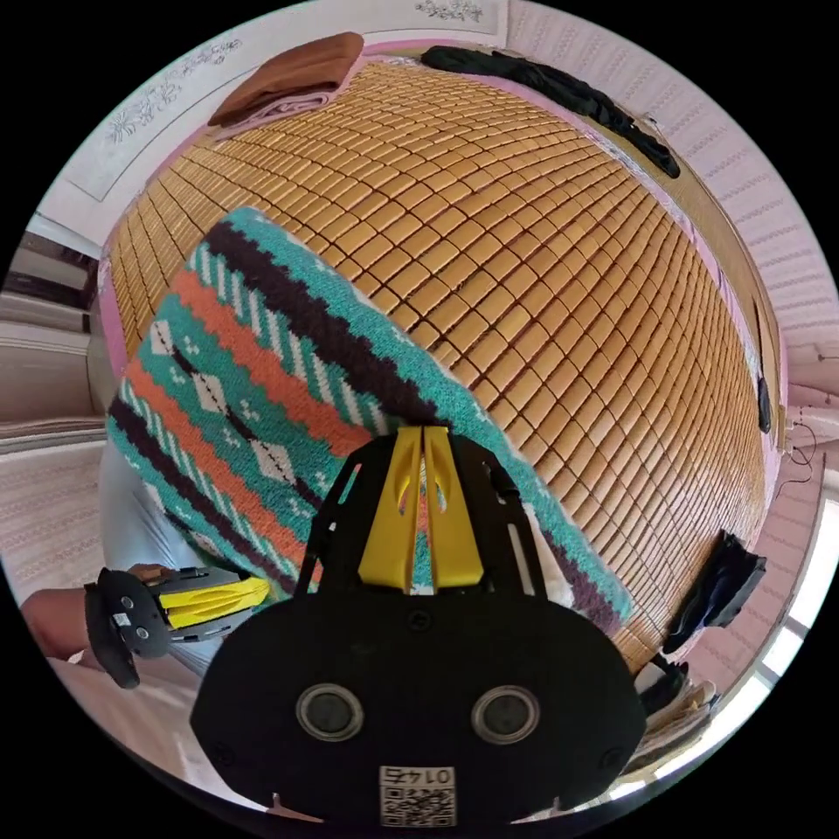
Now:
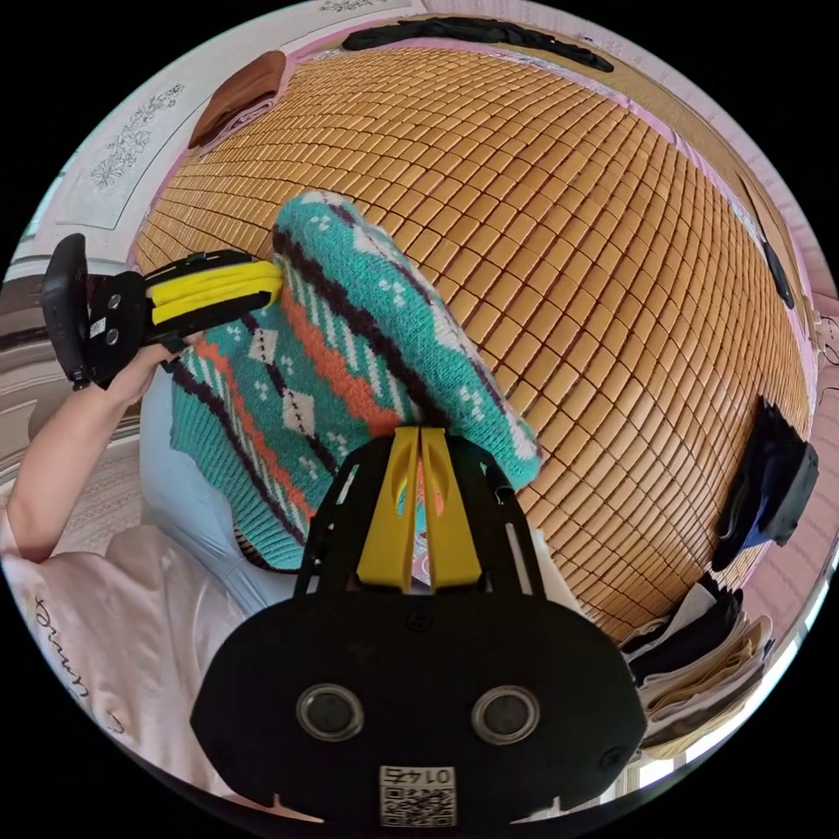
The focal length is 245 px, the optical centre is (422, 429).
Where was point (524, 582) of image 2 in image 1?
on the gripper
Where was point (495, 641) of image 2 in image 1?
on the gripper
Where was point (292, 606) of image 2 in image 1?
on the gripper
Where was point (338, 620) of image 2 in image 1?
on the gripper
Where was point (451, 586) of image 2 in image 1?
on the gripper
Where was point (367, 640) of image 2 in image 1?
on the gripper
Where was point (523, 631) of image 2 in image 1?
on the gripper
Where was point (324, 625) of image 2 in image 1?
on the gripper
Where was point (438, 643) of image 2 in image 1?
on the gripper
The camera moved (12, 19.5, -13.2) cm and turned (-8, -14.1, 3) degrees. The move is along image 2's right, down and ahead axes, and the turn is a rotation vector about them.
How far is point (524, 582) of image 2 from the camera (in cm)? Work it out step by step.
Match in image 1: it moves with the camera, so can't triangulate
Estimated depth ≈ 5.7 cm
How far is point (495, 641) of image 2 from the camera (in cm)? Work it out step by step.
Match in image 1: it moves with the camera, so can't triangulate
Estimated depth ≈ 3.9 cm
